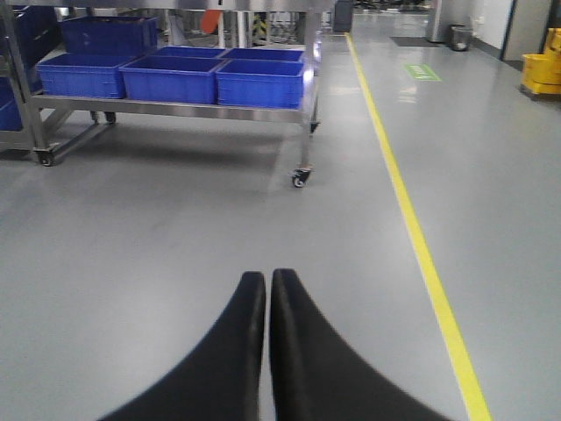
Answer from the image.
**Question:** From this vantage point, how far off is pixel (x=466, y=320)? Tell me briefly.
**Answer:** In this image, the depth of pixel (x=466, y=320) is roughly 1.41 m.

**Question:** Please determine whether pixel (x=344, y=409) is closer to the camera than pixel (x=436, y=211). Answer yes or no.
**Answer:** Yes

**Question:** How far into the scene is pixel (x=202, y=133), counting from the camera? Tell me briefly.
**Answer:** Pixel (x=202, y=133) is at a depth of 2.82 m.

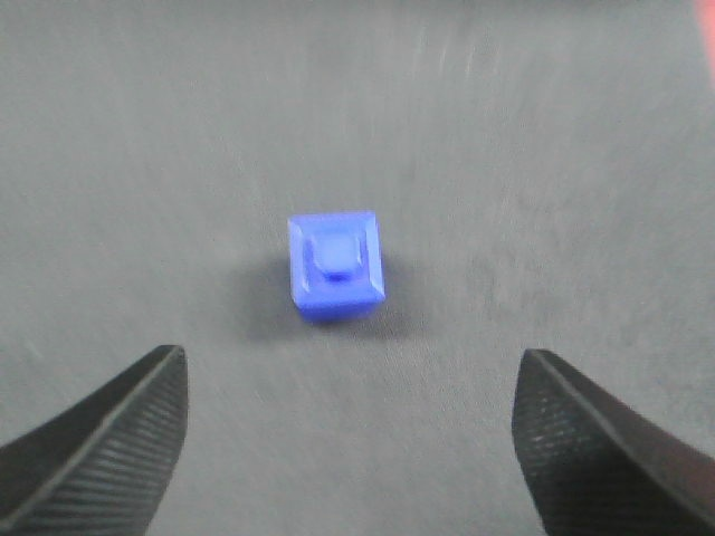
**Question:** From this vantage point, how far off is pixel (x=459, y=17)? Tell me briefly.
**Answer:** In this image, the depth of pixel (x=459, y=17) is roughly 0.39 m.

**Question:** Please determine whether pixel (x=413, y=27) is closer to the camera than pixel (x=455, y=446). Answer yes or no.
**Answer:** No

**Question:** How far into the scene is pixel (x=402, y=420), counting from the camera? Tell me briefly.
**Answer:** Pixel (x=402, y=420) is at a depth of 0.34 m.

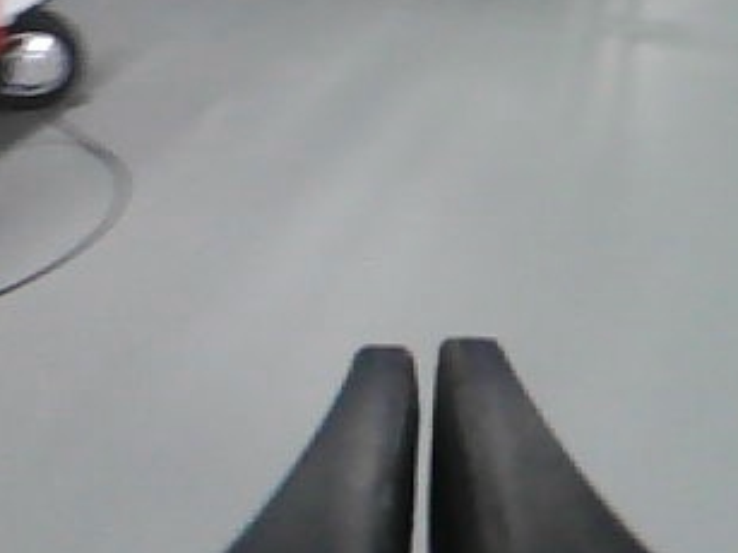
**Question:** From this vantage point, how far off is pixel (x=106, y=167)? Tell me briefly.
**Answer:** In this image, the depth of pixel (x=106, y=167) is roughly 2.11 m.

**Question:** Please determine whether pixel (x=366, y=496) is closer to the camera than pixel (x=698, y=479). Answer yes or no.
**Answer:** Yes

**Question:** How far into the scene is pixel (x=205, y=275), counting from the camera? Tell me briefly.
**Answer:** Pixel (x=205, y=275) is at a depth of 1.82 m.

